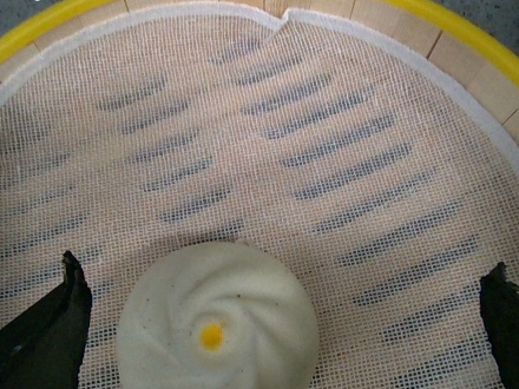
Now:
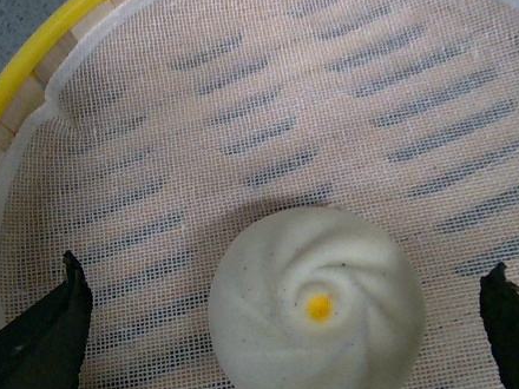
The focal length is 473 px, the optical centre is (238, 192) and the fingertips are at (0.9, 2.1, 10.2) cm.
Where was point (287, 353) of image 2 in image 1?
[182, 380]
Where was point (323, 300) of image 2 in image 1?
[216, 329]
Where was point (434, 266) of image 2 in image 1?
[334, 297]
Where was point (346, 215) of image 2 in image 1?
[247, 249]
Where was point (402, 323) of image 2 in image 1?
[292, 350]
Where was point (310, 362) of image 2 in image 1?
[203, 388]
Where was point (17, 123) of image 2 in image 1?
out of view
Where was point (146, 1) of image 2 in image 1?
[71, 46]
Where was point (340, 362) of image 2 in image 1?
[230, 388]
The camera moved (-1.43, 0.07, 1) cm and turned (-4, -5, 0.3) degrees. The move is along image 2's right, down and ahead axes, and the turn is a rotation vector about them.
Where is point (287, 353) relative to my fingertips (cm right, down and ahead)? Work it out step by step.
Match in image 1: (182, 380)
Lens distortion: small
Without the rotation = (182, 380) rotated by (4, 5, -0.3) degrees = (225, 342)
Parallax in x = 225 - 287 = -62 px
Pixels from centre = 225 - 238 = -13 px
Depth = (focal length * move right - pixels from centre * move ahead) / parallax = (473 * (-1.43) - (-13) * 1) / (-62) = (-676.39 - (-13)) / (-62) = -663.39 / (-62) = 10.7 cm
Right of the camera = (x - centre x) * depth / focal length = (287 - 238) * 10.7 / 473 = 1.1 cm
Down from the camera = (y - centre y) * depth / focal length = (353 - 192) * 10.7 / 473 = 3.6 cm
From the fingertips = (right, down, depth) - fingertips = (1.1, 3.6, 10.7) - (0.9, 2.1, 10.2) = (0.2, 1.5, 0.5) cm
Between the fingers? maybe
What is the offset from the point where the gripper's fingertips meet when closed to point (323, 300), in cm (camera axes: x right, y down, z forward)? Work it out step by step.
Match in image 1: (216, 329)
Lens distortion: small
Without the rotation = (216, 329) rotated by (4, 5, -0.3) degrees = (258, 294)
Parallax in x = 258 - 323 = -65 px
Pixels from centre = 258 - 238 = 20 px
Depth = (focal length * move right - pixels from centre * move ahead) / parallax = (473 * (-1.43) - 20 * 1) / (-65) = (-676.39 - 20) / (-65) = -696.39 / (-65) = 10.7 cm
Right of the camera = (x - centre x) * depth / focal length = (323 - 238) * 10.7 / 473 = 1.9 cm
Down from the camera = (y - centre y) * depth / focal length = (300 - 192) * 10.7 / 473 = 2.4 cm
From the fingertips = (right, down, depth) - fingertips = (1.9, 2.4, 10.7) - (0.9, 2.1, 10.2) = (1.0, 0.3, 0.5) cm
Between the fingers? yes
